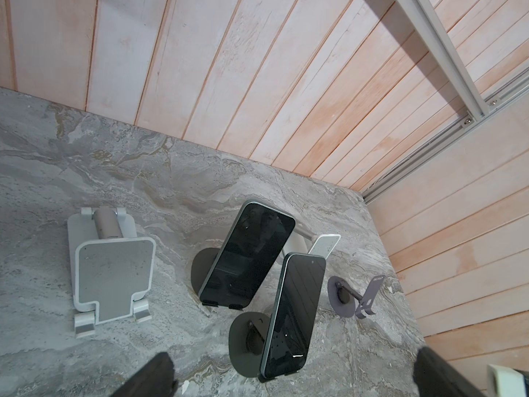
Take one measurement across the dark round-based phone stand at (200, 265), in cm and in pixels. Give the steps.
Real size ≈ 5.8 cm
Edges: (191, 285), (209, 248)
Size in the image = √((209 - 191)² + (285 - 248)²) = 41 px
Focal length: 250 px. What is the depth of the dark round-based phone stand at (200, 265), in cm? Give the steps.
Distance = focal length · real size / size in the image = 250 · 5.8 / 41 = 35.4 cm
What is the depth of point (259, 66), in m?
0.408
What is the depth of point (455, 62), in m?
0.458
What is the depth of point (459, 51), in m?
0.500
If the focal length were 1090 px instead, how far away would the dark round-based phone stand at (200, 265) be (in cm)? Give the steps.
Distance = focal length · real size / size in the image = 1090 · 5.8 / 41 = 154.2 cm
